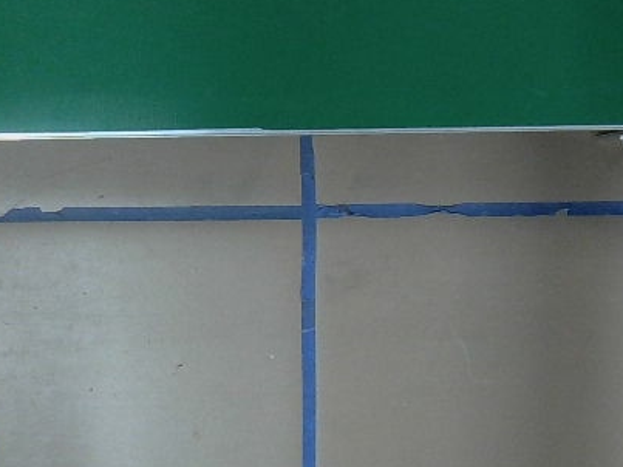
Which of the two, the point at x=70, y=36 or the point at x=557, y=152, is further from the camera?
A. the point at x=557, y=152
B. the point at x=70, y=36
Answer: A.
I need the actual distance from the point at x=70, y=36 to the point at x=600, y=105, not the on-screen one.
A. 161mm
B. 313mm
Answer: B.
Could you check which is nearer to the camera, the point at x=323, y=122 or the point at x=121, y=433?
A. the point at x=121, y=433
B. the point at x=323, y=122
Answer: B.
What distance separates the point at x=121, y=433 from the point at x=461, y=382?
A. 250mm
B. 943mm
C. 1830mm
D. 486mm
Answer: A.
